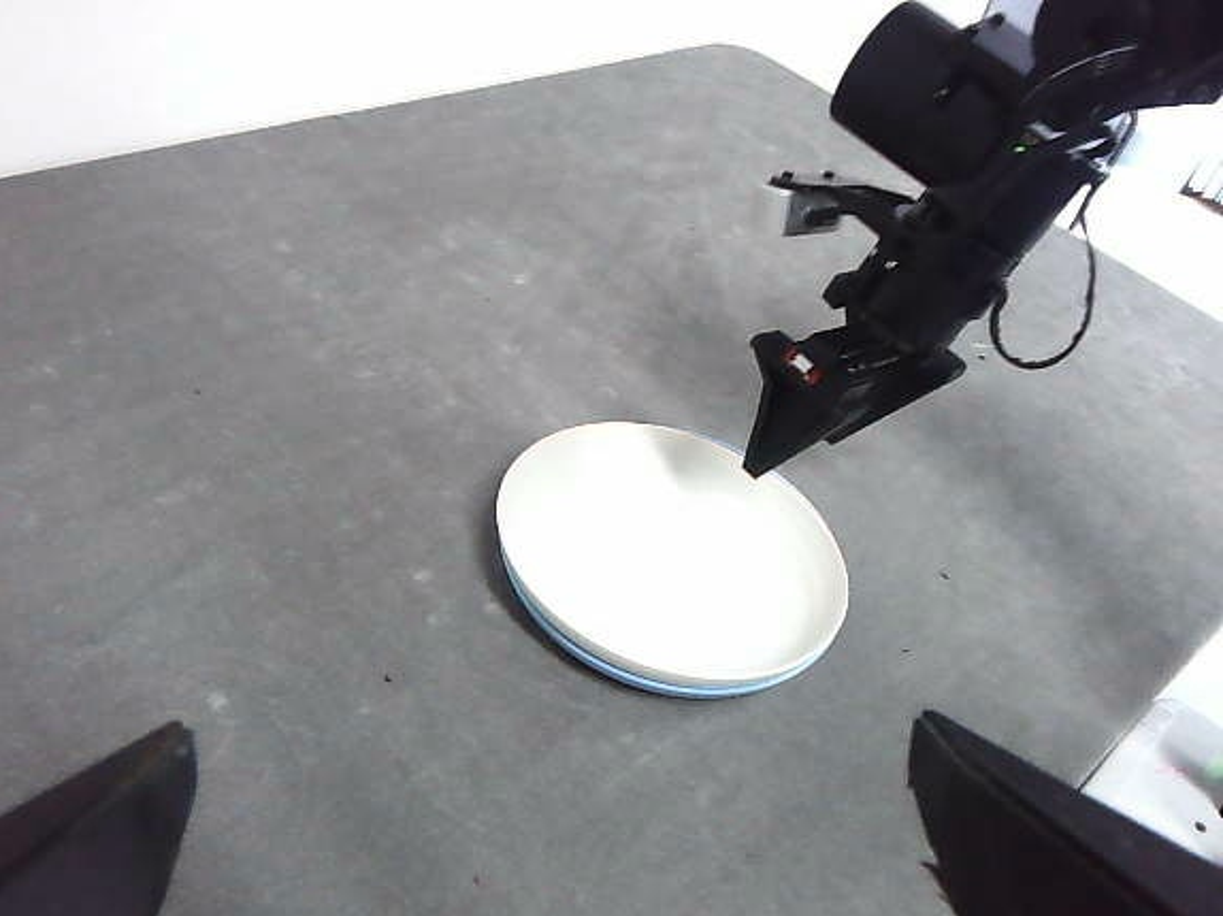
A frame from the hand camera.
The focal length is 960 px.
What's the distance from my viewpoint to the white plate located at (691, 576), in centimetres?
It's 55.4 centimetres away.
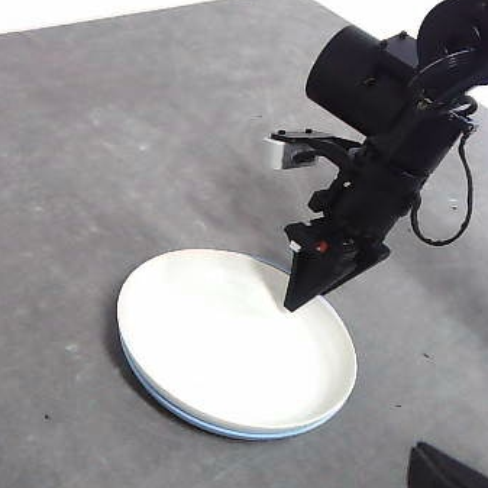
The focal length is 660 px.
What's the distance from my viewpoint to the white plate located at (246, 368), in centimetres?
It's 53.9 centimetres away.
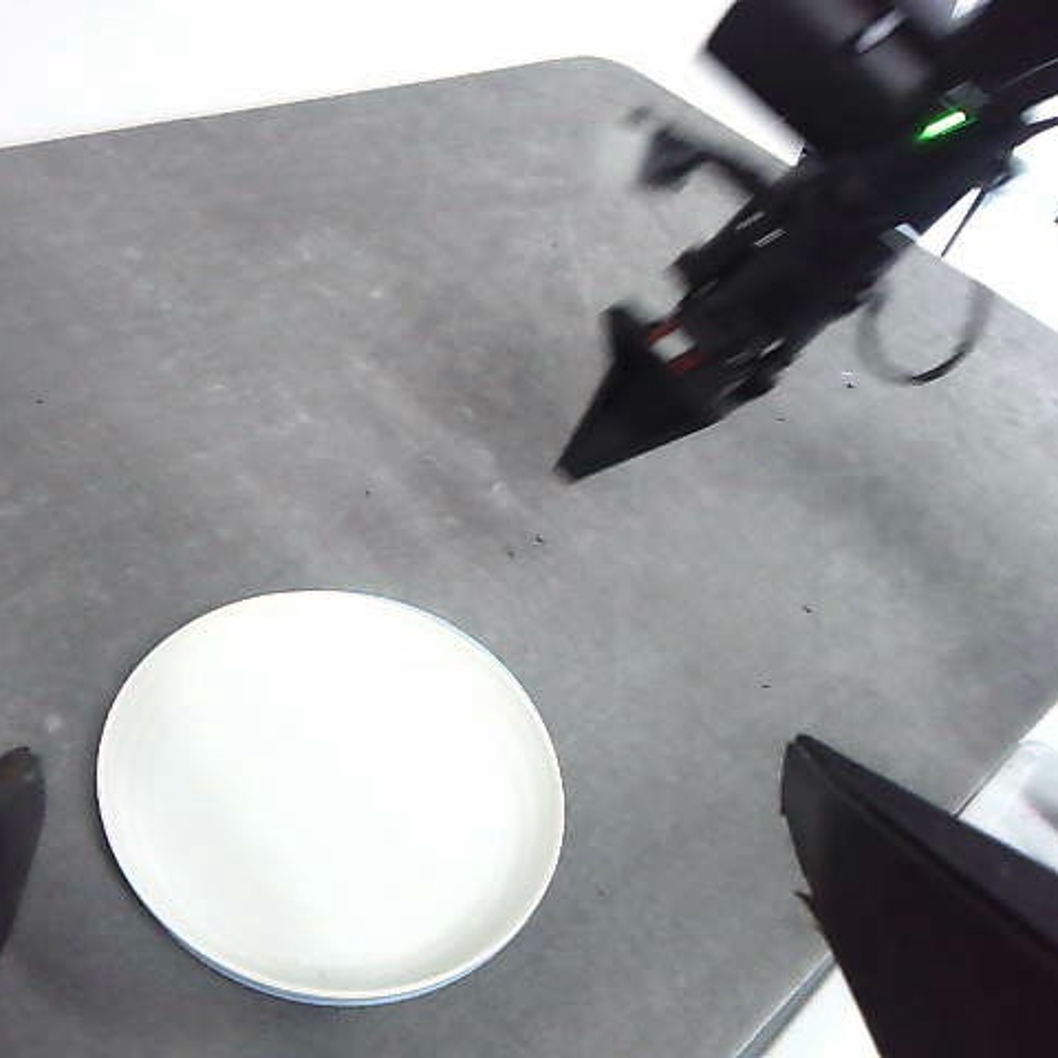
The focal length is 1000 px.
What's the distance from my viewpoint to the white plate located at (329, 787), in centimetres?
It's 46.3 centimetres away.
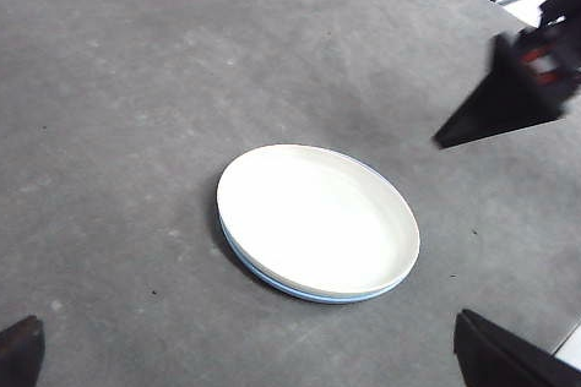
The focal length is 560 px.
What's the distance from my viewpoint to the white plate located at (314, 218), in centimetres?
It's 56.4 centimetres away.
